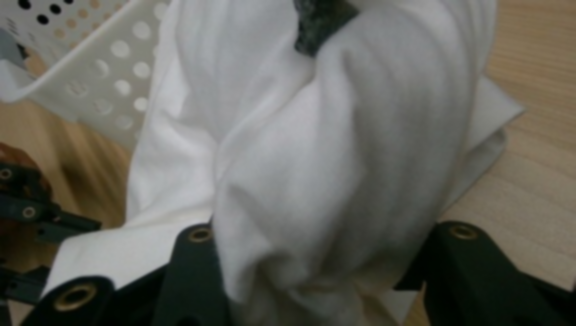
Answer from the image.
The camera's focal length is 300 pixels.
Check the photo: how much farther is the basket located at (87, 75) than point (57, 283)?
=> 4.4 cm
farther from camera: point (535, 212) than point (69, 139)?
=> No
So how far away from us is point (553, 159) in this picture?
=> 12.3 cm
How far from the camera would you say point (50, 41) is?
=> 28.0 cm
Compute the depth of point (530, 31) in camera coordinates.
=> 15.5 cm
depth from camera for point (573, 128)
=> 12.6 cm
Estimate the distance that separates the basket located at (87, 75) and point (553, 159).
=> 22.2 cm
